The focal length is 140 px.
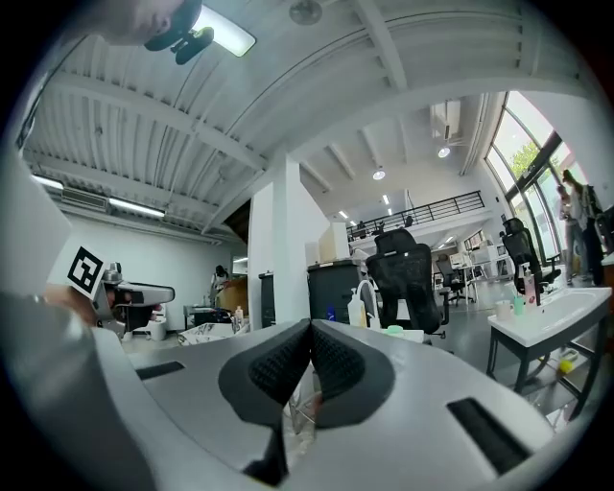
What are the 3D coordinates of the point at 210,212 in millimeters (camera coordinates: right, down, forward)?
(-2154, -754, 2723)

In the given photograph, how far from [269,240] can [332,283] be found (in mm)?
1391

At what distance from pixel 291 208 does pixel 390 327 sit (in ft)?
4.22

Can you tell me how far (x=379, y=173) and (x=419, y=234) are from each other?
319.9 cm

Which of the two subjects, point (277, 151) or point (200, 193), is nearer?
point (277, 151)

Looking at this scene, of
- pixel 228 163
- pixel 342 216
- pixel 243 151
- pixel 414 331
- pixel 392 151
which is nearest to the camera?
pixel 414 331

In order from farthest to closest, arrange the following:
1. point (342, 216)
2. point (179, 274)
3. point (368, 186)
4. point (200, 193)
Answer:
1. point (342, 216)
2. point (368, 186)
3. point (179, 274)
4. point (200, 193)

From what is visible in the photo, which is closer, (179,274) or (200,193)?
(200,193)

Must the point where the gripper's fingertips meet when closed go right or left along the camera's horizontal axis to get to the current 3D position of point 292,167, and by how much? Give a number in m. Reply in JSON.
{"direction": "left", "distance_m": 0.213}

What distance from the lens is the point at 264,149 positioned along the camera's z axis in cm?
172.4

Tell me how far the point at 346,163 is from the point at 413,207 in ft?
12.54

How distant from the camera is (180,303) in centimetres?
301.0

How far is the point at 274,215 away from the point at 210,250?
372.2 cm

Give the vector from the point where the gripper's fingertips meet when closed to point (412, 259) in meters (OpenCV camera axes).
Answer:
(0.732, 0.033, 0.805)

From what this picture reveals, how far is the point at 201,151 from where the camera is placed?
1509 millimetres

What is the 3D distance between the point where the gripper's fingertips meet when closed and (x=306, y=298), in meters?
1.29

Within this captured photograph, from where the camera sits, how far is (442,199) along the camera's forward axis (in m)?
4.95

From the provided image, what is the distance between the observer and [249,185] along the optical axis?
2.06 m

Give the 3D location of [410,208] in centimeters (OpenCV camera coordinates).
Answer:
(475.4, -185.3, 601.3)

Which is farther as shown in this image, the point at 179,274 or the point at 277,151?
the point at 179,274

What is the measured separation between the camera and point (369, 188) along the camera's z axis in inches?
270.06

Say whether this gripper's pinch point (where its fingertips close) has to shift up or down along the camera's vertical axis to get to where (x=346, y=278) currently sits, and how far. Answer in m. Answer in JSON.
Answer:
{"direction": "down", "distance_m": 0.228}

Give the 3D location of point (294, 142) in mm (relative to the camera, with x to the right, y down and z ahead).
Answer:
(-203, -1297, 1556)

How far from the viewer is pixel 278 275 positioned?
4.214 feet

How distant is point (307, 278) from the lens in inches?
57.36

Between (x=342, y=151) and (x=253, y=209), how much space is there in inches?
224.89

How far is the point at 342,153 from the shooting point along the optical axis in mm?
5941
